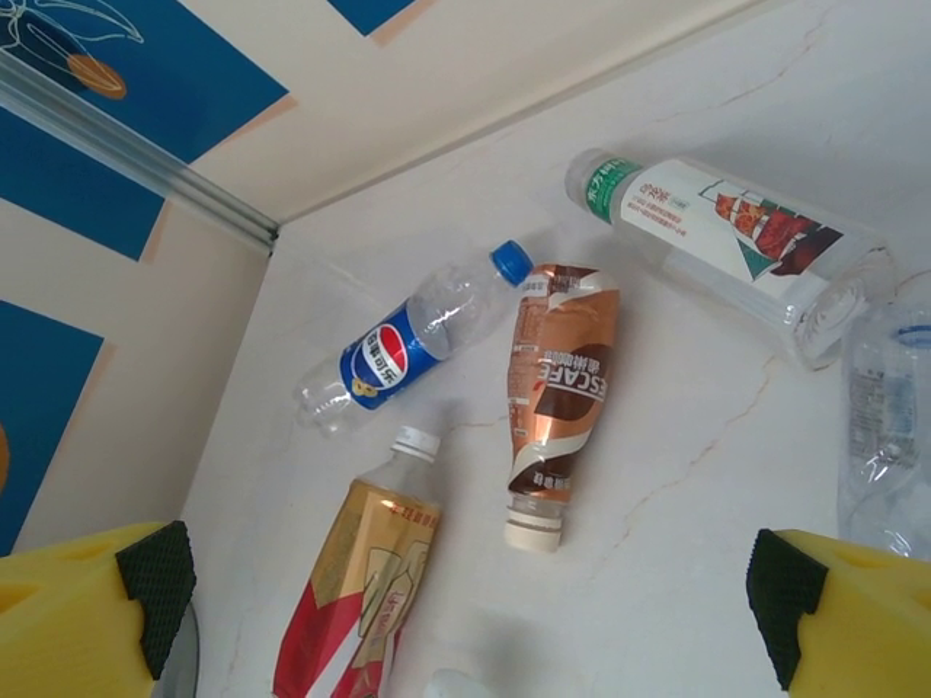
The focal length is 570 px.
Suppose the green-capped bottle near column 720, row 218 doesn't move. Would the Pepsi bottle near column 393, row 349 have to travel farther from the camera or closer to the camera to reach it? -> closer
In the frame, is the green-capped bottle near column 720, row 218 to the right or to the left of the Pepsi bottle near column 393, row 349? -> right
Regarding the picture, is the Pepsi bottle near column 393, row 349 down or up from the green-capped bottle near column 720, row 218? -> down
